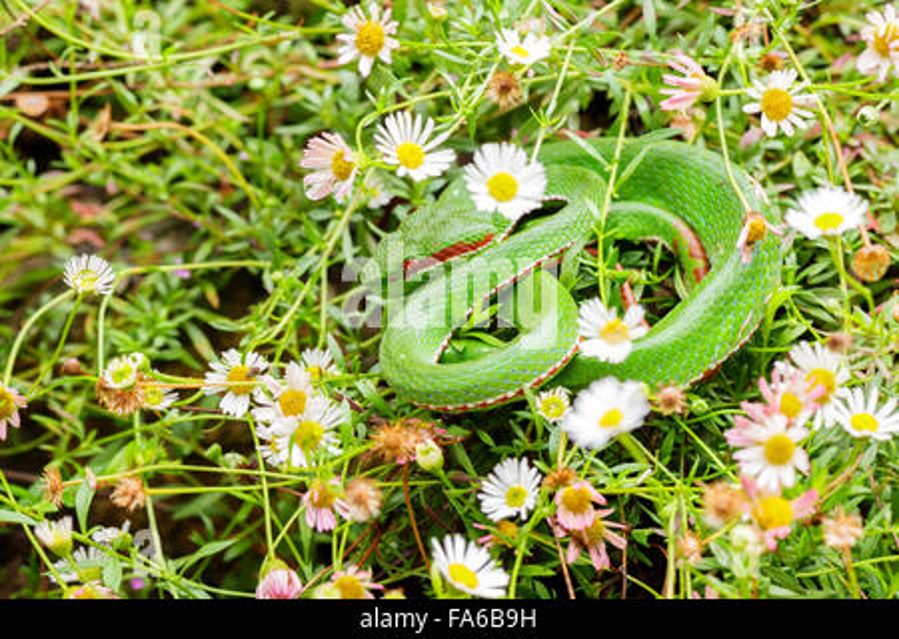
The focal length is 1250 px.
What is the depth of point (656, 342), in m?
0.328
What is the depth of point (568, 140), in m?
0.392
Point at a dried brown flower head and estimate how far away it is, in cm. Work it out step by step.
Pixel: (400, 440)
Opposite edges: (372, 452), (432, 426)
Span in the image = sqrt((432 - 372)**2 + (452 - 426)**2) = 65 px
True span ~ 1.5 cm
Depth = focal length * true span / span in the image = 1250 * 1.5 / 65 = 28.8 cm
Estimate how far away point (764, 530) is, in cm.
26.5
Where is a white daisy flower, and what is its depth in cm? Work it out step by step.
Pixel: (822, 376)
Opposite edges: (812, 344), (834, 422)
Span in the image = sqrt((834 - 812)**2 + (422 - 344)**2) = 81 px
True span ~ 1.9 cm
Depth = focal length * true span / span in the image = 1250 * 1.9 / 81 = 29.3 cm
